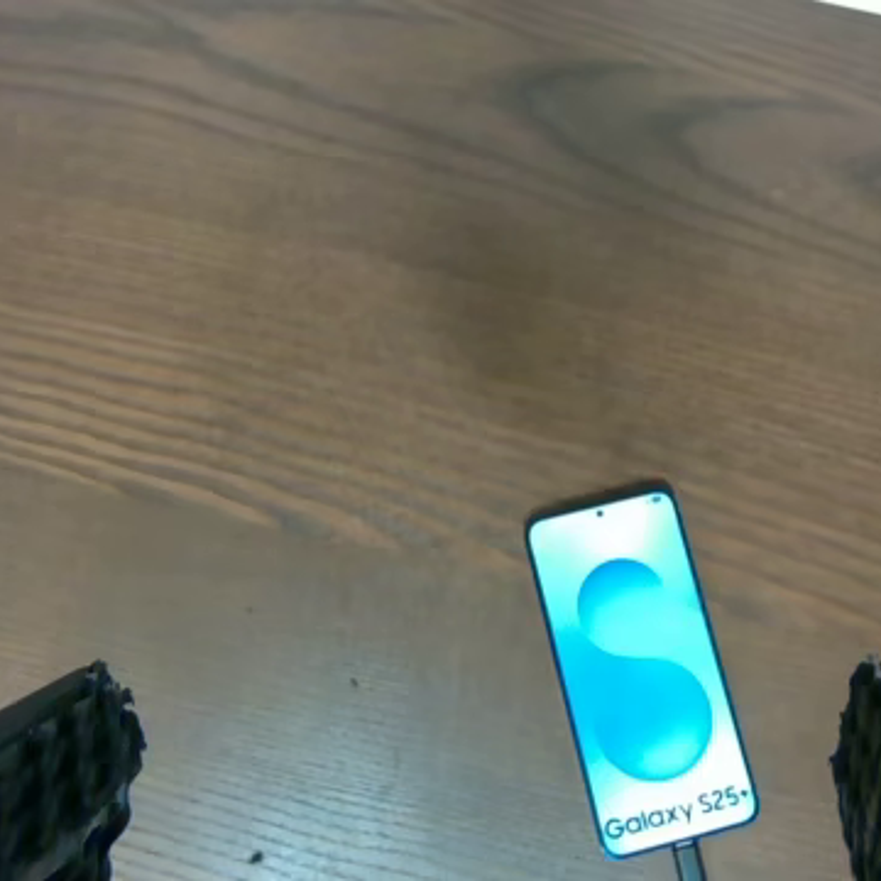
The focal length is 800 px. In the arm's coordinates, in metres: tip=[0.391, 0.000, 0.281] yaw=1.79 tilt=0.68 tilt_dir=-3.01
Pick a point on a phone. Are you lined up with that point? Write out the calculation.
Phone: at (647, 698)
Where the gripper would land, going straight down: (446, 644)
Error right in the image ≈ 0.093 m
Error up in the image ≈ -0.023 m
Image right, in the arm's axes = (cos(yaw), sin(yaw)) = (cos(1.79), sin(1.79)) = (-0.217, 0.976)
Image up, in the arm's axes = (-sin(yaw), cos(yaw)) = (-0.976, -0.217)
Move = error right · image right + error up · image up = 0.093 · (-0.217, 0.976) + (-0.023) · (-0.976, -0.217) = (0.002, 0.096) m
Target = tip + move = (0.391, 0.000) + (0.002, 0.096) = (0.393, 0.096) m
Length of the move = √(0.002² + 0.096²) = 0.096 m
Lined up (within 0.02 m)? 0.096 ≥ 0.02, so no
